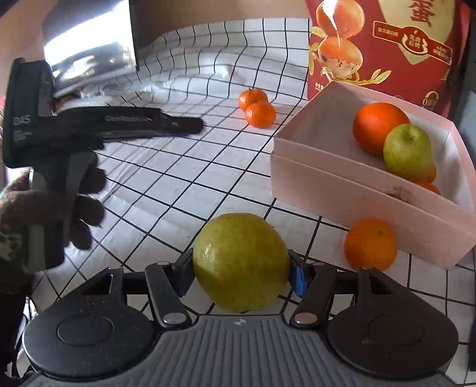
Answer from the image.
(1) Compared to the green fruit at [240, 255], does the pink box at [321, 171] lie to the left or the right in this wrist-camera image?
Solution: Right.
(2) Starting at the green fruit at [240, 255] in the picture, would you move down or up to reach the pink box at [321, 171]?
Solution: Up.
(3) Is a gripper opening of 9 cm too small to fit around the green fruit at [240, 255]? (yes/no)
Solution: No.
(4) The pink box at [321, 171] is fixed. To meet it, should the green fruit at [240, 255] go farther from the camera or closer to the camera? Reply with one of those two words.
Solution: Farther.
